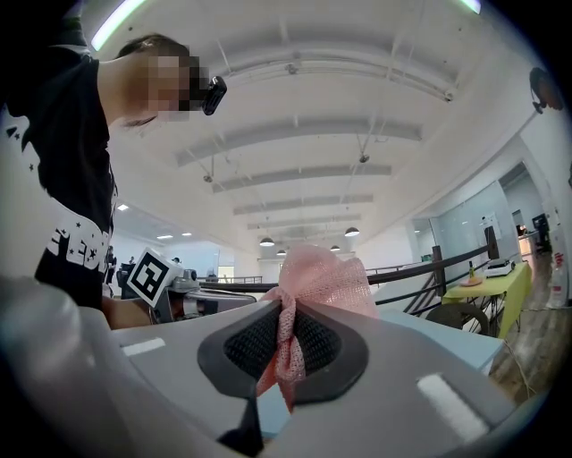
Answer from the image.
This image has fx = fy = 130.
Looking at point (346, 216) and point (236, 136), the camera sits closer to point (236, 136).
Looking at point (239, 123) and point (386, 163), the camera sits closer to point (239, 123).
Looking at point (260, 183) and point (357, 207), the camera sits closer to point (260, 183).
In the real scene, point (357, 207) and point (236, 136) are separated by 5.16 metres, point to point.
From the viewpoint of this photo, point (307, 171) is 3.77 metres away.
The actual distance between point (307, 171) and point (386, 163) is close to 2.43 metres.
